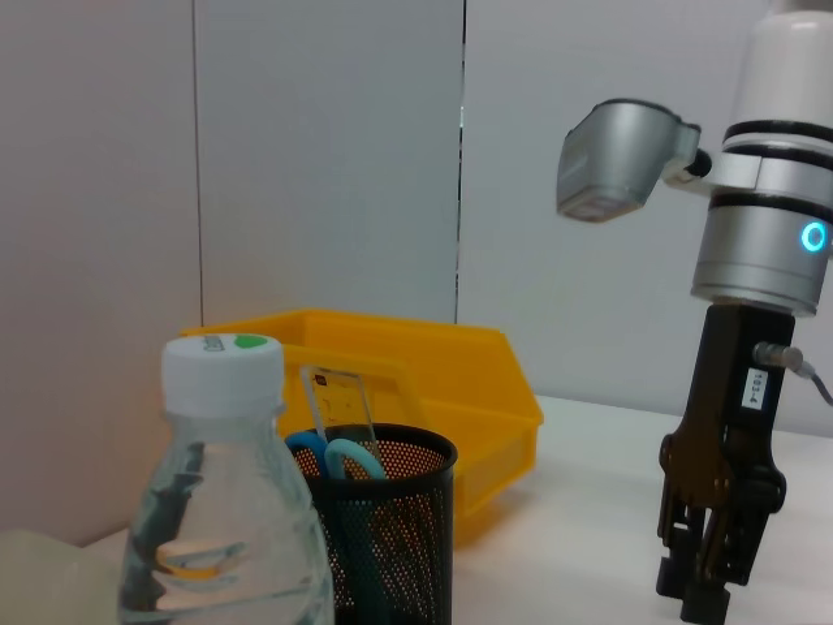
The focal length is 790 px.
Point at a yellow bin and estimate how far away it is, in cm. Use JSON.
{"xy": [447, 378], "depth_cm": 59.5}
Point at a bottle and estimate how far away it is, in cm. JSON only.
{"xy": [227, 547], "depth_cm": 20.0}
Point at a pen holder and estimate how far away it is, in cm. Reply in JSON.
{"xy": [388, 527], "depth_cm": 32.7}
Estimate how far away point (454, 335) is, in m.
0.587
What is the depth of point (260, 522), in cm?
20.5
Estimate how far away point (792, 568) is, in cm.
47.8
